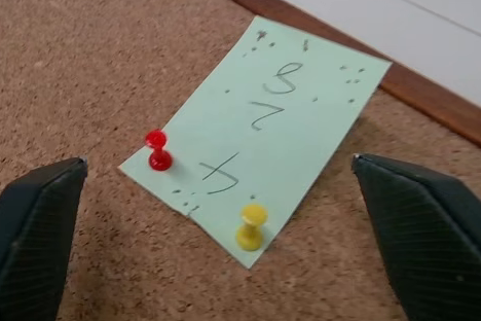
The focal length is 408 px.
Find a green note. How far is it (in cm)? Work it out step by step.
Pixel: (267, 128)
Endpoints: (205, 79), (323, 169)
Size in the image = √((323 − 205)² + (169 − 79)²) = 148 px
True size ≈ 5.1 cm
Distance from the camera = focal length × true size ÷ size in the image = 408 × 5.1 ÷ 148 = 14.1 cm
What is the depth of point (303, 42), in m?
0.138
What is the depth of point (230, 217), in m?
0.117
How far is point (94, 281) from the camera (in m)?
0.104
